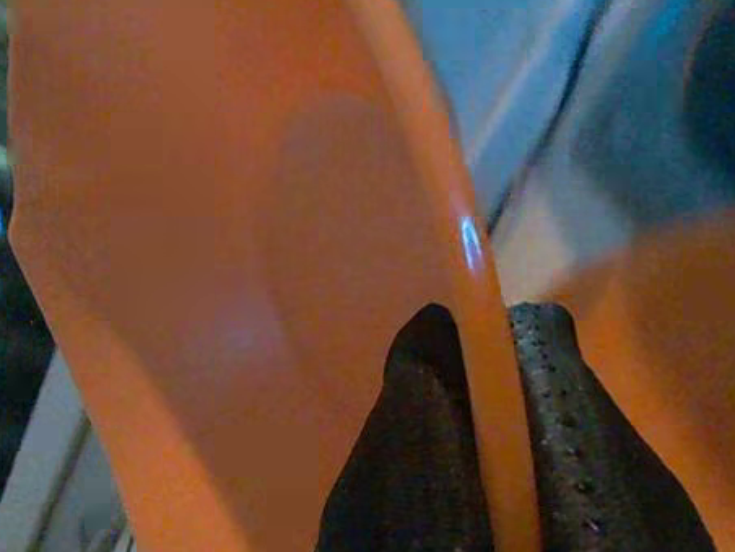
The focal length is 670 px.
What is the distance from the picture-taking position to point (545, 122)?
435 millimetres

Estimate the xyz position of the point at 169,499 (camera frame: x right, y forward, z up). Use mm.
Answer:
(-57, 194, -65)

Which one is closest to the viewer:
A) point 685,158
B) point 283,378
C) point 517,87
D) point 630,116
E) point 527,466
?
point 527,466

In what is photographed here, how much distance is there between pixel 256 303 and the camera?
182mm

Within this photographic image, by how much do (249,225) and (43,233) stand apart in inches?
3.19

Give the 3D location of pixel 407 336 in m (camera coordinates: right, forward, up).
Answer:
(0.005, 0.080, -0.008)

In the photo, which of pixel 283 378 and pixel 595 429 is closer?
pixel 595 429

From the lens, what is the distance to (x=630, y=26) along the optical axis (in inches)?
15.12

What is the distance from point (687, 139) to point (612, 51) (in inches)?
5.05

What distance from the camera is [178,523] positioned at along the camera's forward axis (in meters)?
0.19

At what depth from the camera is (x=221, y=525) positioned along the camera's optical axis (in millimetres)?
185

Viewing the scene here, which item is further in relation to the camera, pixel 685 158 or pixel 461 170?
pixel 685 158

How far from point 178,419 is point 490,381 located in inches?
6.12

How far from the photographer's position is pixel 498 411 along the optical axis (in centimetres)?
6.2

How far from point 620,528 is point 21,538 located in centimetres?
75.0

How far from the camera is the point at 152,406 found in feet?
0.67

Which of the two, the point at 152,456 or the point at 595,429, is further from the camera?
the point at 152,456

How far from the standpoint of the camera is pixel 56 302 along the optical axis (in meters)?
0.21

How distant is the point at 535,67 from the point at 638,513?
1.372 feet

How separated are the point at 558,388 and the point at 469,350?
0.01 m

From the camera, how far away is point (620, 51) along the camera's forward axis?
15.04 inches

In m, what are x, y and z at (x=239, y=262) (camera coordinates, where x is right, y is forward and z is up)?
(-0.035, 0.182, 0.003)

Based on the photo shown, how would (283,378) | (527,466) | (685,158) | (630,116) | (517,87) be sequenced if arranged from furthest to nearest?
(517,87)
(630,116)
(685,158)
(283,378)
(527,466)
